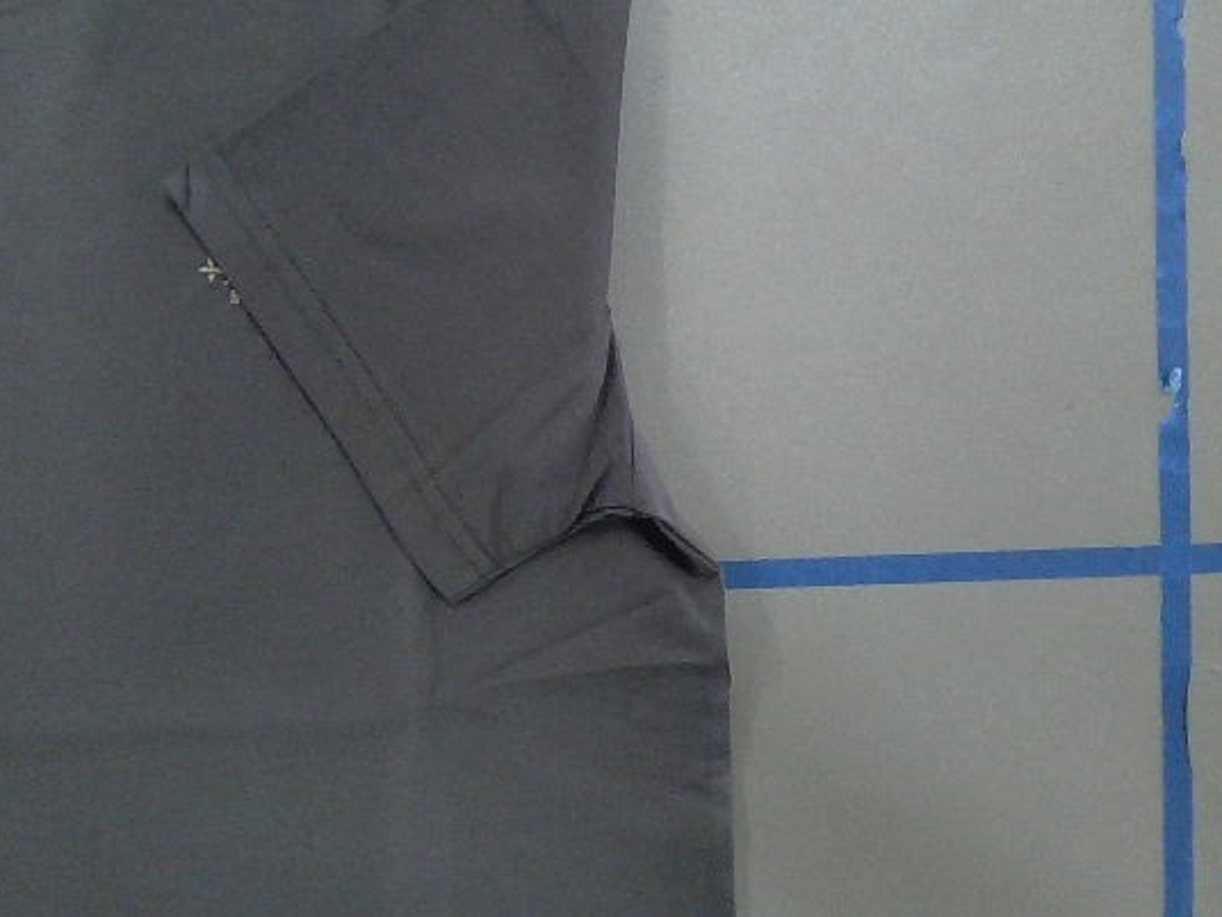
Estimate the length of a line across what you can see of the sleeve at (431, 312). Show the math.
Physical span ≈ 19.8 cm
Edge pixels: (393, 12), (468, 596)
Apparent span = √((468 − 393)² + (596 − 12)²) = 589 px
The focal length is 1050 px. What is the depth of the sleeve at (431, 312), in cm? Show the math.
Distance = focal length × physical span / apparent span = 1050 × 19.8 / 589 = 35.3 cm
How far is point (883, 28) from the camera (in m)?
0.35
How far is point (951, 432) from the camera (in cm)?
35.2
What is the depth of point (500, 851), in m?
0.36
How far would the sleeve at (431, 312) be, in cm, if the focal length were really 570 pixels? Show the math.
Distance = focal length × physical span / apparent span = 570 × 19.8 / 589 = 19.2 cm
